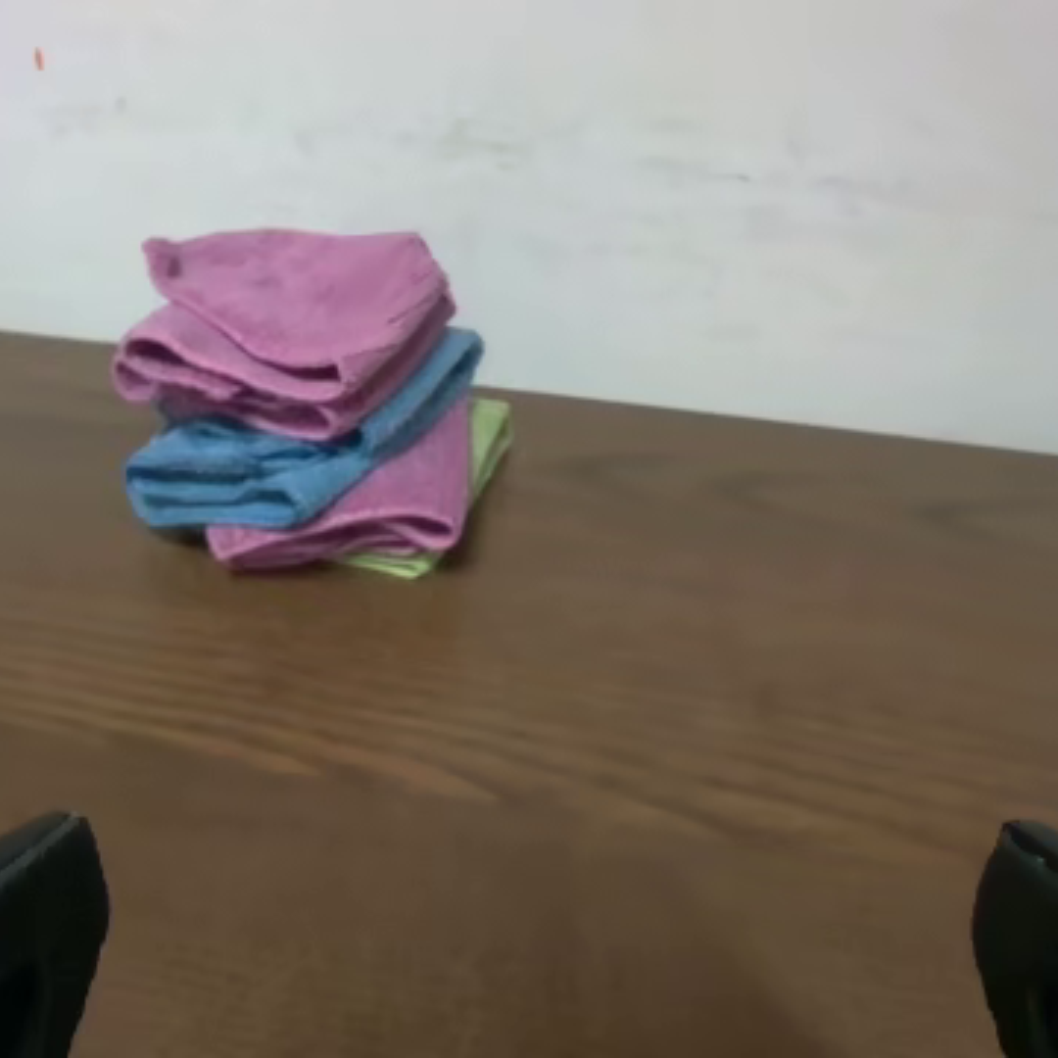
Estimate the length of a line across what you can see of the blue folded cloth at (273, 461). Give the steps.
Actual size ≈ 16.0 cm
Edges: (136, 508), (462, 399)
Size in pixels = √((462 - 136)² + (508 - 399)²) = 344 px
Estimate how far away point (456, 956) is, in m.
0.27
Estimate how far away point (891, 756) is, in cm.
35.5
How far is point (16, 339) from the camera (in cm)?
64.3
